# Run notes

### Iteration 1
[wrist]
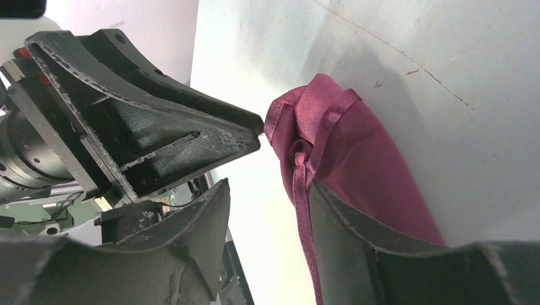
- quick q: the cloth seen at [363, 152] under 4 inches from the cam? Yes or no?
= No
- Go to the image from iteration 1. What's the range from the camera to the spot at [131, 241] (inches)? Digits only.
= 2.7
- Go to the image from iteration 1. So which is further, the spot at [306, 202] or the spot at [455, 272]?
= spot at [306, 202]

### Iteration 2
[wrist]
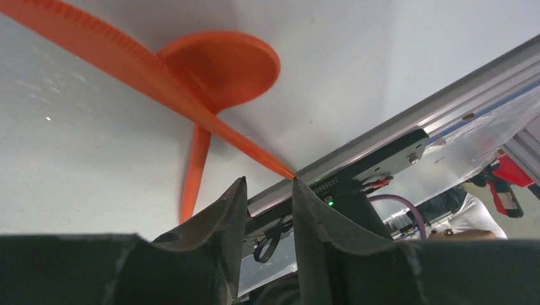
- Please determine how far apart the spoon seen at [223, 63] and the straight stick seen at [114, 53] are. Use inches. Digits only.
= 1.3
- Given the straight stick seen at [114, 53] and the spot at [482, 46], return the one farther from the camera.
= spot at [482, 46]

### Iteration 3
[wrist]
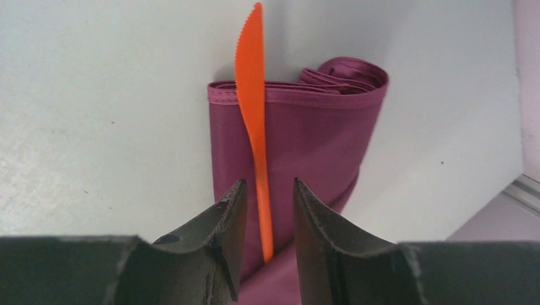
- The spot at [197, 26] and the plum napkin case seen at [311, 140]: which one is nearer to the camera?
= spot at [197, 26]
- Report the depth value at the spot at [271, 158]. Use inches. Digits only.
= 6.4
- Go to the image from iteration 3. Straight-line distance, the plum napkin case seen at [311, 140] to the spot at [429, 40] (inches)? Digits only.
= 4.3
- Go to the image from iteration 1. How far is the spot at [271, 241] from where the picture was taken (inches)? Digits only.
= 10.4
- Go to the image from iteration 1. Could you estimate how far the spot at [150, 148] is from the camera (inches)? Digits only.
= 6.5
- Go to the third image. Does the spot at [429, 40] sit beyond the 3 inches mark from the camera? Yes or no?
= Yes
